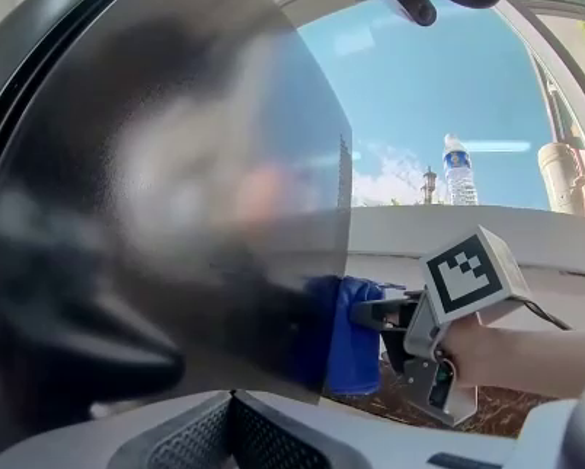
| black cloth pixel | black cloth not visible |
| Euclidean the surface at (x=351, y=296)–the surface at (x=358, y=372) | 10 centimeters |
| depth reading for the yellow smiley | no yellow smiley in this image |
